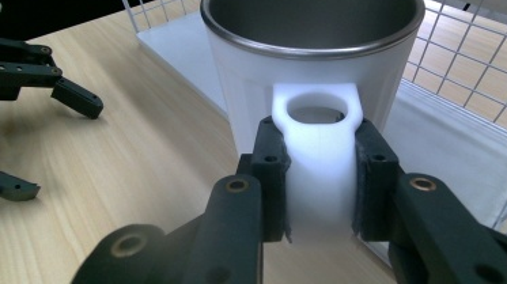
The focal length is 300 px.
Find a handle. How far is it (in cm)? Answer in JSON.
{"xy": [321, 173], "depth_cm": 7.9}
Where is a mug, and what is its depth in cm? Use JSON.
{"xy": [313, 22], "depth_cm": 19.0}
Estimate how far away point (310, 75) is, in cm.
9.7
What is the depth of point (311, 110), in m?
0.109
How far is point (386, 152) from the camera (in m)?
0.077
